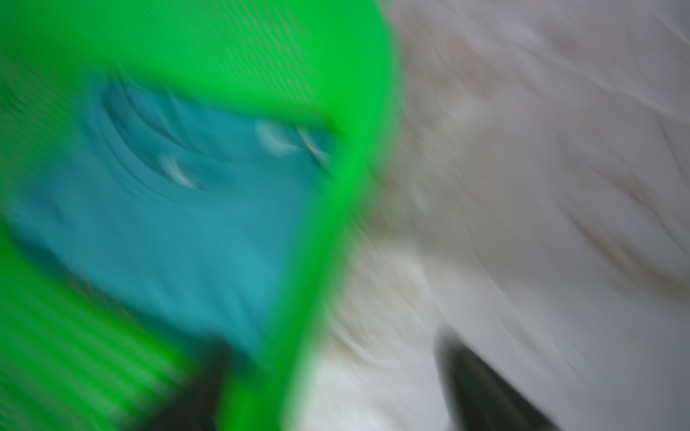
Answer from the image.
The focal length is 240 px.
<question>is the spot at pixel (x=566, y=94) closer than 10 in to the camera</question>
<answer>Yes</answer>
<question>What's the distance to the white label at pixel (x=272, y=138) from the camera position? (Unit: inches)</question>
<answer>7.6</answer>
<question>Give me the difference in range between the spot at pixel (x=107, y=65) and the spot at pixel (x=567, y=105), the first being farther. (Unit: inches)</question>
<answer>2.3</answer>
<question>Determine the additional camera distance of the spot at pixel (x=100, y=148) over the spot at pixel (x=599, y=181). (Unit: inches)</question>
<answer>2.2</answer>
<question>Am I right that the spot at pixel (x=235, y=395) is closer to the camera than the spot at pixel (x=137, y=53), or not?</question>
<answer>Yes</answer>
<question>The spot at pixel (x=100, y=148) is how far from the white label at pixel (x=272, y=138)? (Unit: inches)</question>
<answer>6.5</answer>
